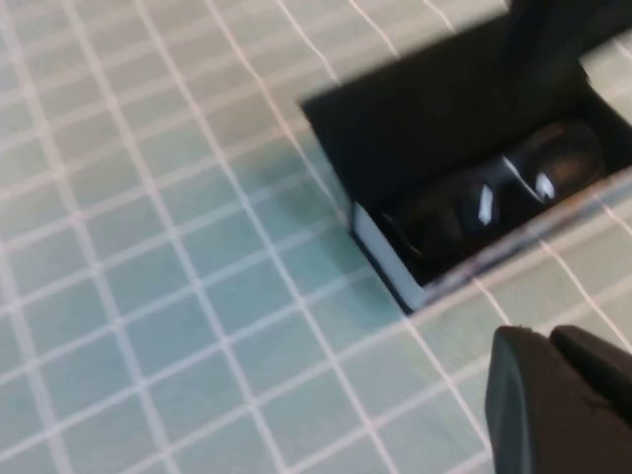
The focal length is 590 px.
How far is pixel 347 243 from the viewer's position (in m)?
0.356

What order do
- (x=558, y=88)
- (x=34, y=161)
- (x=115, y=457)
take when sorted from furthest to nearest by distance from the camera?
(x=34, y=161), (x=558, y=88), (x=115, y=457)

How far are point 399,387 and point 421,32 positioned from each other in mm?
260

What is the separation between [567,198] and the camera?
1.081 feet

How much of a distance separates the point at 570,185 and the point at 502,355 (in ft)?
0.845

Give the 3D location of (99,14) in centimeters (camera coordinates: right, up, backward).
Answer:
(-16.2, 17.6, -45.8)

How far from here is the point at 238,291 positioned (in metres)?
0.345

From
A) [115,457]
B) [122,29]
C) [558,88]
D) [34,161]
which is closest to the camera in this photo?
[115,457]

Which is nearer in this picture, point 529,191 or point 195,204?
point 529,191

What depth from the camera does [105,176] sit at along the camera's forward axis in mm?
387

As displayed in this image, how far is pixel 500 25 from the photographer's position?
347 millimetres

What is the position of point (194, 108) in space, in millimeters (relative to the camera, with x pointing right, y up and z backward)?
(-81, 94, -410)

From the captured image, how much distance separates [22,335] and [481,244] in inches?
10.15

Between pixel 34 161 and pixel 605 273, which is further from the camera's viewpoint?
pixel 34 161

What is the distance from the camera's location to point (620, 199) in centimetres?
36.3

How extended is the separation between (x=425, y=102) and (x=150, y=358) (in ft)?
0.683

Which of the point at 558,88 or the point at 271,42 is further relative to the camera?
the point at 271,42

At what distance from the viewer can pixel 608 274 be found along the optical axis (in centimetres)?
34.2

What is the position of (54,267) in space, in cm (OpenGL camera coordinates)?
(-15.3, -1.3, -35.7)

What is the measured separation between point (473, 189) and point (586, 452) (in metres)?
0.269

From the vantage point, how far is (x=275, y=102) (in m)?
0.410

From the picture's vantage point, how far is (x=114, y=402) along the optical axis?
31.9cm

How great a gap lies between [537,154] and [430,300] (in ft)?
0.332
